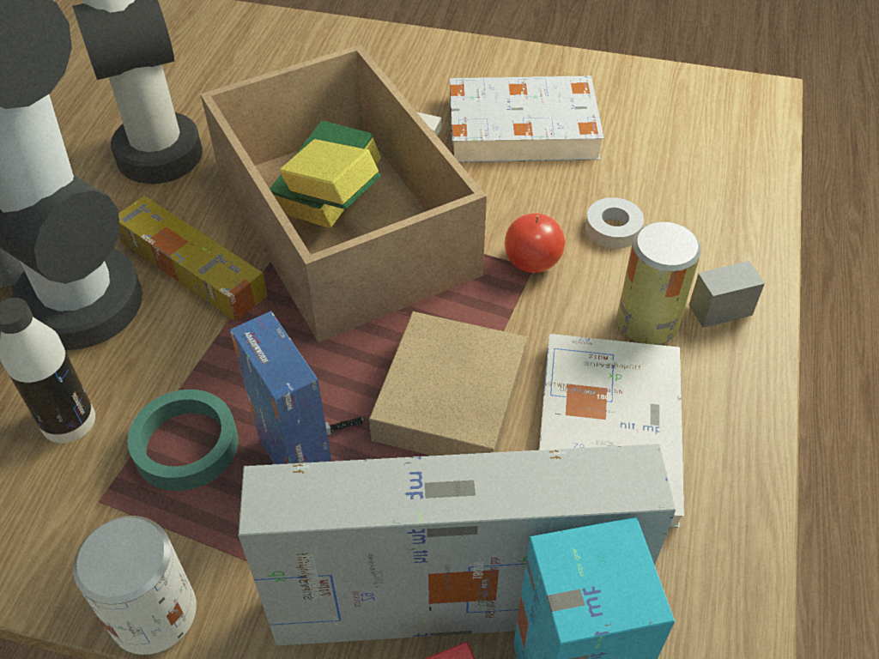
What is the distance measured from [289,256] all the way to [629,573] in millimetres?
498

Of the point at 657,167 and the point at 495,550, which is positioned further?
the point at 657,167

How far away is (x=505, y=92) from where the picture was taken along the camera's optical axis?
1.232m

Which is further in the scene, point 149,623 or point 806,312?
point 806,312

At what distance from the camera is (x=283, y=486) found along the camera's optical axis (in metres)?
0.681

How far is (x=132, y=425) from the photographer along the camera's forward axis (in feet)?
3.023

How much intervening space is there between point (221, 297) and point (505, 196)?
0.362 meters

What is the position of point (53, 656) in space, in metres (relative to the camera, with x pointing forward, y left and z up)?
(1.731, 0.692, -0.587)

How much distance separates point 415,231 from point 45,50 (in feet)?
1.216

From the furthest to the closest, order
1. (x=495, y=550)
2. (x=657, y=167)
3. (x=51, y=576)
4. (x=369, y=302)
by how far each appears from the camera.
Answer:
(x=657, y=167) → (x=369, y=302) → (x=51, y=576) → (x=495, y=550)

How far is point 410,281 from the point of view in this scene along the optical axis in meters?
1.020

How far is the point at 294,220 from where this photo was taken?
1.128m

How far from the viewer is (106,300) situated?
1.009 meters

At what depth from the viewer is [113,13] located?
103.1 centimetres

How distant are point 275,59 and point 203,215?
12.35 inches

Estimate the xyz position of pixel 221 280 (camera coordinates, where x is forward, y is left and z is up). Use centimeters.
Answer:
(102.0, 23.1, 5.2)

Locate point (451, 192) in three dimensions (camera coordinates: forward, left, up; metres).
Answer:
(1.043, -0.013, 0.148)

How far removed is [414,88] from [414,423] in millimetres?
566

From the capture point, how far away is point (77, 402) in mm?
915

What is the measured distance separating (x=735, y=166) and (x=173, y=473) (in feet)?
2.488

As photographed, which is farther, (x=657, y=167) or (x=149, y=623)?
(x=657, y=167)

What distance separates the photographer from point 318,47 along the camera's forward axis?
1.353 meters

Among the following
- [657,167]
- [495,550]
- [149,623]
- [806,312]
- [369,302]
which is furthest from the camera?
[806,312]
